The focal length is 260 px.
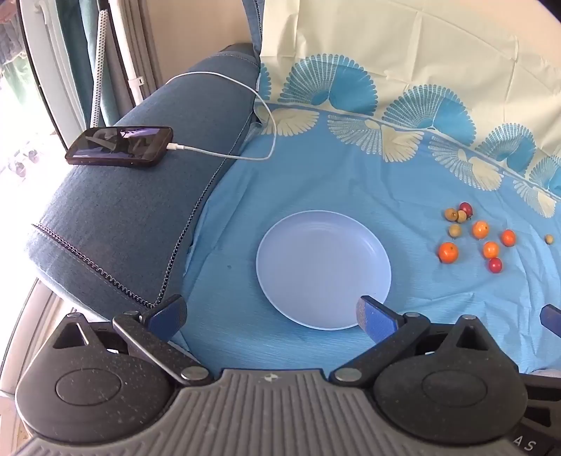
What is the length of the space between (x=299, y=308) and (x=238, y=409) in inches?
11.48

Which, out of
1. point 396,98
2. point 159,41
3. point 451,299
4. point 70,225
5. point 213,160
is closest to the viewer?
point 70,225

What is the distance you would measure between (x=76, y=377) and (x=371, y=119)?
71.7 cm

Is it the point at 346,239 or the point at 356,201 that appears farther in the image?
the point at 356,201

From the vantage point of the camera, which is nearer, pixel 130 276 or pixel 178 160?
pixel 130 276

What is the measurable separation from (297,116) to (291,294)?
1.541ft

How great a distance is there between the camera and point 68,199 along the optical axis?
9.32 inches

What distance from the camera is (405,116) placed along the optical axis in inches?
22.25

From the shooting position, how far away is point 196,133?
37.2 cm

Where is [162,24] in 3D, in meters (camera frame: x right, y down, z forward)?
(-0.399, -0.754, 0.644)

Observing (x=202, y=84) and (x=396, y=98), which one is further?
(x=396, y=98)

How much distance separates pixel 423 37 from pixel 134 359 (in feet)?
2.449

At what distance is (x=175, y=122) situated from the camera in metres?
0.353

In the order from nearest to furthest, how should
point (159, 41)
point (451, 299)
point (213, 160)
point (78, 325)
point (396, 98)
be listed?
1. point (78, 325)
2. point (451, 299)
3. point (213, 160)
4. point (396, 98)
5. point (159, 41)

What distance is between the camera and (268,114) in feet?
2.006

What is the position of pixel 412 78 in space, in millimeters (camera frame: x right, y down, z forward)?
(347, -390, 498)

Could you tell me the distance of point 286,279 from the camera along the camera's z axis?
0.355 meters

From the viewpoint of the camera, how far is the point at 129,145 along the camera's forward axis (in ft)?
0.941

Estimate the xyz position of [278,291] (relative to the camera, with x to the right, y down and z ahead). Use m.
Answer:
(0.006, 0.076, 0.343)

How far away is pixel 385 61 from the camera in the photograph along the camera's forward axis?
19.33 inches

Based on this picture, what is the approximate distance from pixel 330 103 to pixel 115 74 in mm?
665

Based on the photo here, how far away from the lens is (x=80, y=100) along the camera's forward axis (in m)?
0.608

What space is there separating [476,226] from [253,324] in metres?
0.452
